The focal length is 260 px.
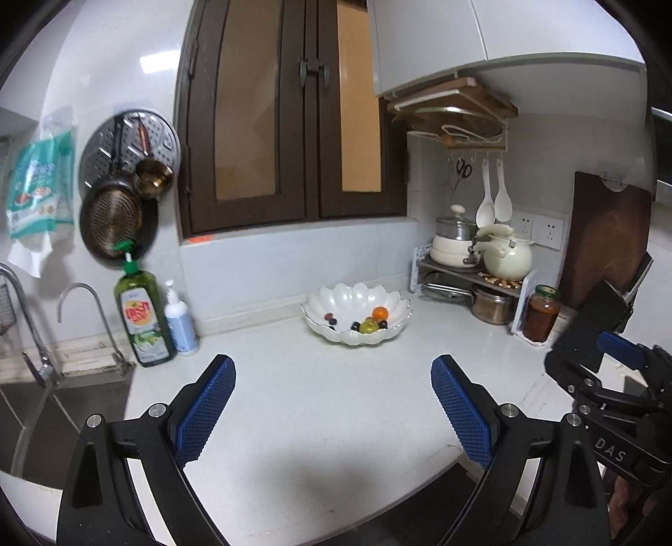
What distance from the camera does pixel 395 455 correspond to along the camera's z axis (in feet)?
1.050

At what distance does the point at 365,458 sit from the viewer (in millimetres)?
319

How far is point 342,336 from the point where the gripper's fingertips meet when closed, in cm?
43.2

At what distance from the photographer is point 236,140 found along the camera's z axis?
601 mm

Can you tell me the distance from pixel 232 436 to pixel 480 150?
0.958m

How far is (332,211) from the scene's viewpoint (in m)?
0.789

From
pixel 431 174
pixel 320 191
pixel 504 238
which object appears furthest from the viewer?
pixel 431 174

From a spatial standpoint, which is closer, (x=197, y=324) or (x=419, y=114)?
(x=419, y=114)

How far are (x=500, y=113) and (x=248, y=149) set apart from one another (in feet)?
2.338

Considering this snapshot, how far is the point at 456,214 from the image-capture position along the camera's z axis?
0.733 meters

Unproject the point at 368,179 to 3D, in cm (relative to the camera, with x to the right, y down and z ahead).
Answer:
(12.0, -36.3, 82.8)

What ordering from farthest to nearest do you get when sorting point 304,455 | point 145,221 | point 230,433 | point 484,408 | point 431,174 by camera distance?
point 431,174
point 145,221
point 230,433
point 304,455
point 484,408

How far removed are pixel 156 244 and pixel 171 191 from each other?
0.443 feet

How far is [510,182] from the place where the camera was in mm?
648

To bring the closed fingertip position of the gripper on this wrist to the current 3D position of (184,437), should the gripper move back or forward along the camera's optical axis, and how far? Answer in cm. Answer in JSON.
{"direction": "back", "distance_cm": 6.8}

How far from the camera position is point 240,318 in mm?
675

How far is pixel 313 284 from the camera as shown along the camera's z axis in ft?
2.510

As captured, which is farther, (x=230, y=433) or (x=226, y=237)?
(x=226, y=237)

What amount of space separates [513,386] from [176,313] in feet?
2.483

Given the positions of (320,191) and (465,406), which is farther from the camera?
(320,191)

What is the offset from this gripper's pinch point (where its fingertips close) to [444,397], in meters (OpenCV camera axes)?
(0.048, 0.013, -0.035)

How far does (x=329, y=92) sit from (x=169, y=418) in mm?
869

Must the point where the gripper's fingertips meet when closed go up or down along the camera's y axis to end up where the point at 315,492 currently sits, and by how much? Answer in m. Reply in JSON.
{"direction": "down", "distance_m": 0.245}

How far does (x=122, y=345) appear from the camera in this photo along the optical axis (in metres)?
0.515

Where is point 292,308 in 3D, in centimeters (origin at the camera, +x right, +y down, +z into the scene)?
(-12.0, 6.8, 74.0)

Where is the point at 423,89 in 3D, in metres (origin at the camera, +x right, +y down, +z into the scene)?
(0.237, -0.519, 0.509)

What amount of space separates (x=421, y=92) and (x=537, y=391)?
2.527 ft
